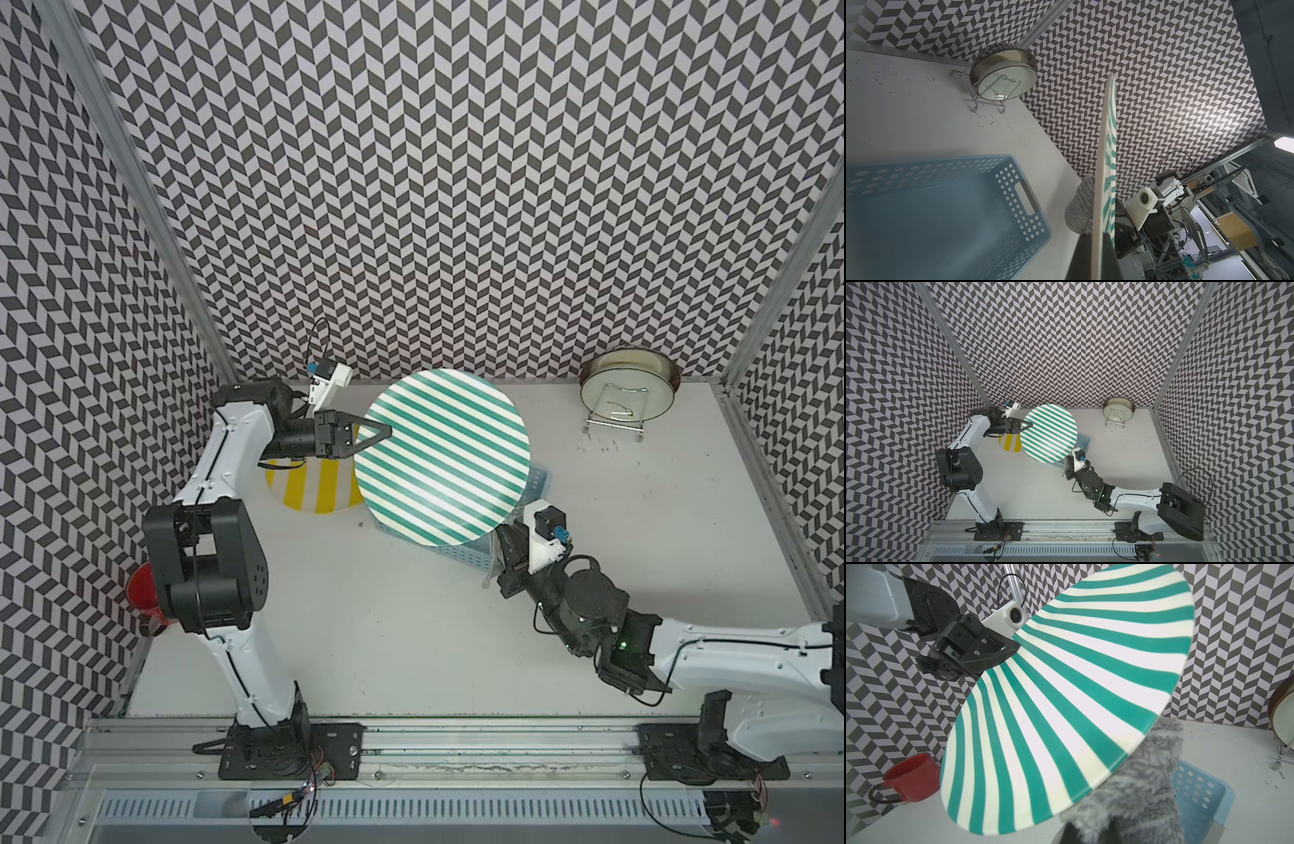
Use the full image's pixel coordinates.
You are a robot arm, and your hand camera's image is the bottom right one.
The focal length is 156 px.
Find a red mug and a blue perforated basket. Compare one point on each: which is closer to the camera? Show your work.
Red mug: pixel (911, 777), depth ~ 38.1 cm
Blue perforated basket: pixel (1197, 791), depth ~ 26.3 cm
Compare the depths: 26.3 < 38.1
Closer: blue perforated basket
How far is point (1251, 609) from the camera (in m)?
0.35
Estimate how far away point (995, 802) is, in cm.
8.5
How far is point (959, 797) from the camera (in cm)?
10.5
